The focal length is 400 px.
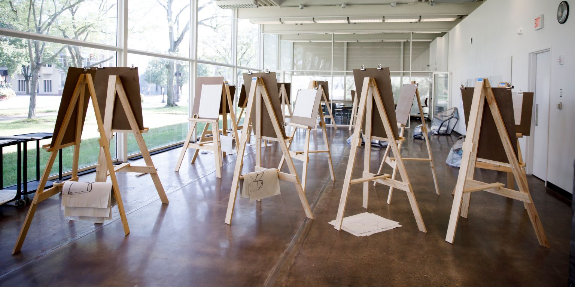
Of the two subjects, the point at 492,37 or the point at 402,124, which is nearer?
the point at 402,124

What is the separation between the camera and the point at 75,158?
3611mm

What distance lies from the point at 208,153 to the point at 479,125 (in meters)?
5.24

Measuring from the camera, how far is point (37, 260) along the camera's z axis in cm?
279

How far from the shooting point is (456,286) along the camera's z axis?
8.21 feet

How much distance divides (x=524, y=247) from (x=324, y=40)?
40.4ft

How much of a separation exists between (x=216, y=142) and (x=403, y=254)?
3.50 m

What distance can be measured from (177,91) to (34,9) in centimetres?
390

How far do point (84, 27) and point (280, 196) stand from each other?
3791 mm

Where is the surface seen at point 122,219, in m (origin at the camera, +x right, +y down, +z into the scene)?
(-1.35, 0.63, 3.31)

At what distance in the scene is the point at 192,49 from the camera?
29.5 feet

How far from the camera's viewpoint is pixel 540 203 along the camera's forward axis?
4379 millimetres

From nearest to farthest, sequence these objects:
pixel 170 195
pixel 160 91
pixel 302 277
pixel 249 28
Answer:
pixel 302 277 → pixel 170 195 → pixel 160 91 → pixel 249 28

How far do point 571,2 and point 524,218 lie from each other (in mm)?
2744

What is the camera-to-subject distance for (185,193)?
15.3 feet

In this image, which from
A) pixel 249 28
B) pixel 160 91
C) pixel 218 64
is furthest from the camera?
pixel 249 28

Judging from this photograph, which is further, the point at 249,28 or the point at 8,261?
the point at 249,28

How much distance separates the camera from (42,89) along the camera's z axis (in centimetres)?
531

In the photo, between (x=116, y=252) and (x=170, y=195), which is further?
(x=170, y=195)

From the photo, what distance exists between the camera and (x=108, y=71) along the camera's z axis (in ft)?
13.4

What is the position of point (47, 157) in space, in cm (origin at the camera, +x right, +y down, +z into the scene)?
(-324, 19, 545)

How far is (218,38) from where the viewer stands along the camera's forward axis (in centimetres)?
1057

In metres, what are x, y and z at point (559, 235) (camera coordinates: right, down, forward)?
(2.30, 0.78, 3.42)
